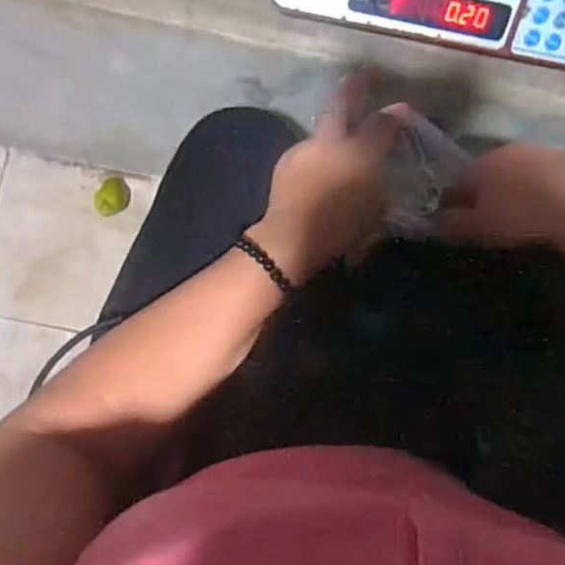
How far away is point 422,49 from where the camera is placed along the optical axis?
1.715ft

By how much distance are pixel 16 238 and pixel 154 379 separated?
0.676 meters

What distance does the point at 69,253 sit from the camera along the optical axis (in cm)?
92.6

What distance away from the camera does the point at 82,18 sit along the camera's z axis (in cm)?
49.8

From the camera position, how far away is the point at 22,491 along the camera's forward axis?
288mm

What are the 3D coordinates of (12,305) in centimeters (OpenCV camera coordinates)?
(-42.3, 3.3, 90.9)

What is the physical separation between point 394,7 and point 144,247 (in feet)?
0.945

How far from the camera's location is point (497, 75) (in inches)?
20.88

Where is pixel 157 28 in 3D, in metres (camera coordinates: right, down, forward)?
(-0.109, -0.225, 0.505)

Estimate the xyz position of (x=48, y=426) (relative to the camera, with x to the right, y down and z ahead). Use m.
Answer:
(-0.124, 0.075, 0.307)

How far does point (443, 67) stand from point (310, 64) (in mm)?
123

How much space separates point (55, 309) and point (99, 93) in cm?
38.9

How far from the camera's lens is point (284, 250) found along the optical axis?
0.370 meters

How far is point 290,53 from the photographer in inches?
20.06

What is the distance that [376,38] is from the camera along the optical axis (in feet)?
1.701

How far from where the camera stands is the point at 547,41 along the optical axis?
19.47 inches
